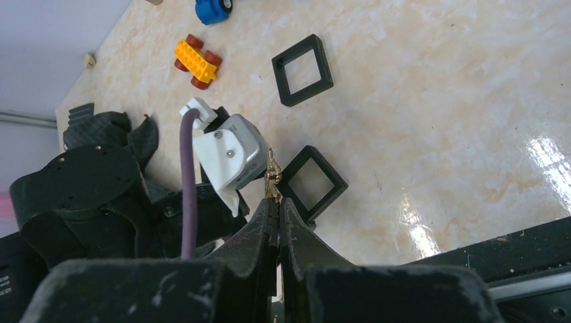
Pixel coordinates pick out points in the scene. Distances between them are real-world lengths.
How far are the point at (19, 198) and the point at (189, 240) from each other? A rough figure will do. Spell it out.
Four inches.

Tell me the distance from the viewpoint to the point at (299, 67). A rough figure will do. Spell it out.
Sixteen inches.

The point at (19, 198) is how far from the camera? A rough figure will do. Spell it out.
Six inches.

